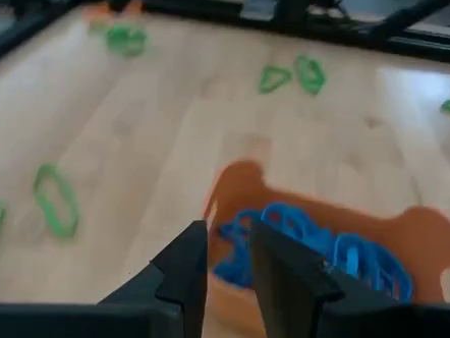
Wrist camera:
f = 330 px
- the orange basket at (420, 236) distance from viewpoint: 21.7 cm
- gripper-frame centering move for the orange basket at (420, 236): right: 13.8 cm and down: 5.2 cm
